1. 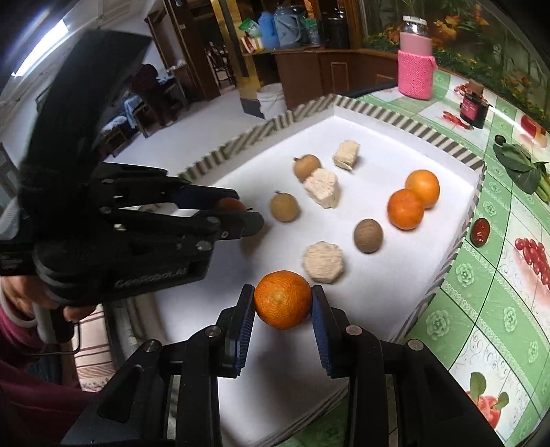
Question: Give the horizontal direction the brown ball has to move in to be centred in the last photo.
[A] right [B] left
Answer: [B] left

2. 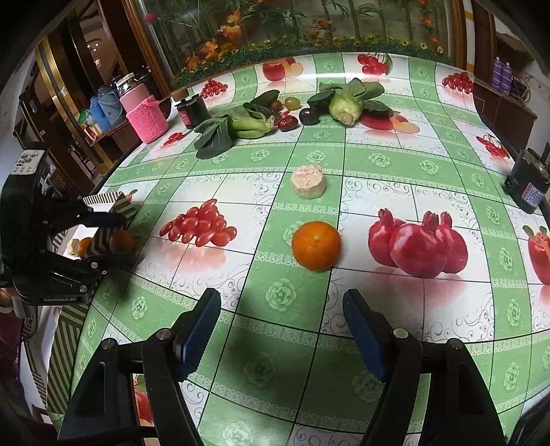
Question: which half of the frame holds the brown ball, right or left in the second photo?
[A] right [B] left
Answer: [B] left

